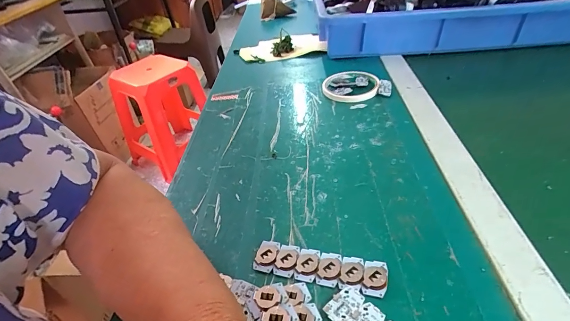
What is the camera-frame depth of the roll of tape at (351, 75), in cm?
50.8
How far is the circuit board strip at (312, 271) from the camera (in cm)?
26.8
